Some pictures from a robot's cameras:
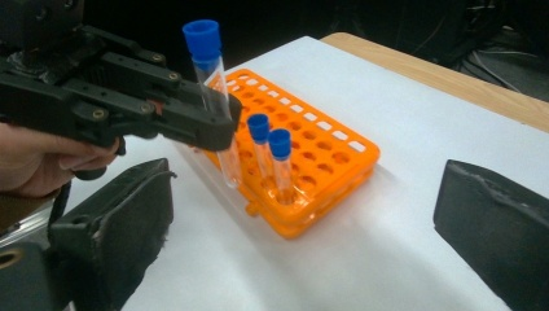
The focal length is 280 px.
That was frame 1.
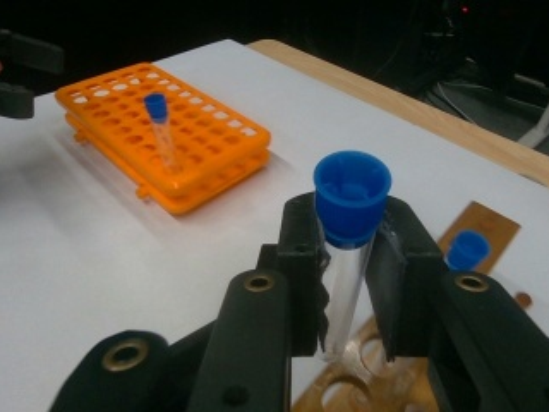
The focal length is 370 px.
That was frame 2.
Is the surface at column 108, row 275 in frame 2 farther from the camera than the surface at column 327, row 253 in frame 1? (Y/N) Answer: Y
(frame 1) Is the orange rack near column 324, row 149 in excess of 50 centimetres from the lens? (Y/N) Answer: N
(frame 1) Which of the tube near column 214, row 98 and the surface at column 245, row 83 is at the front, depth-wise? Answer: The tube near column 214, row 98
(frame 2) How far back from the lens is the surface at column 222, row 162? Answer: 35.3 centimetres
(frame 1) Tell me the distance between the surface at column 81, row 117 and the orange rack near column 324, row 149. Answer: 21.1 centimetres
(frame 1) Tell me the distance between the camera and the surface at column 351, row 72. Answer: 46.3 centimetres
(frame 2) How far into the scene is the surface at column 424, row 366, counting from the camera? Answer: 17.0 centimetres
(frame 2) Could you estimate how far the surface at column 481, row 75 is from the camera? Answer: 192.2 centimetres
